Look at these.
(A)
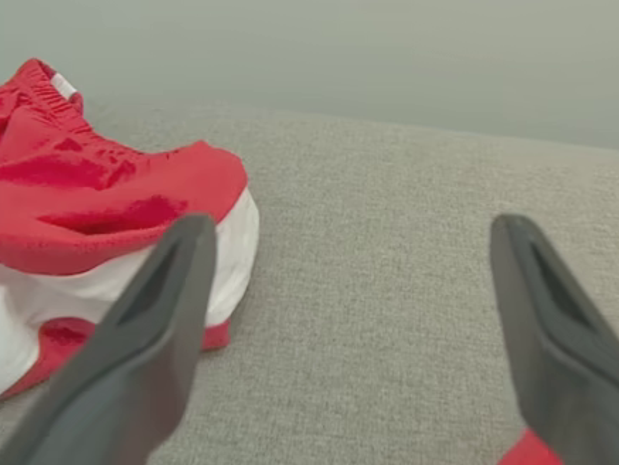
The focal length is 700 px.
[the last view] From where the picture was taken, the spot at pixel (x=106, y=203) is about 26.0 centimetres away.
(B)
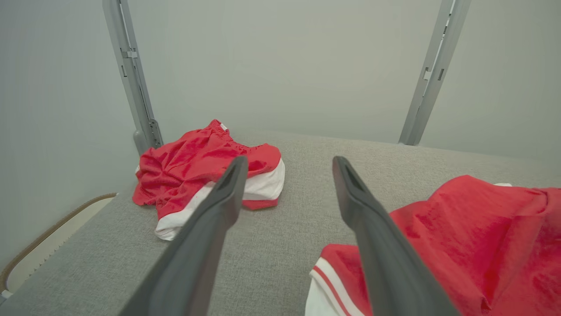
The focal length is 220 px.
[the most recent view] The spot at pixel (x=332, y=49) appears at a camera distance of 65.3 centimetres.
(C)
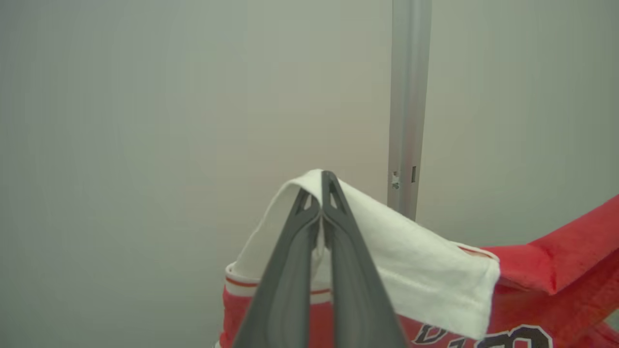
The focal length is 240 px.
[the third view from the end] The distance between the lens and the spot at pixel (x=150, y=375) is 7.9 centimetres.
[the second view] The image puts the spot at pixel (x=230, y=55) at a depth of 70.4 centimetres.
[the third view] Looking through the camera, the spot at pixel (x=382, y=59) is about 35.8 centimetres away.
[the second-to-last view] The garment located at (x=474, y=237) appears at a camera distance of 19.3 centimetres.
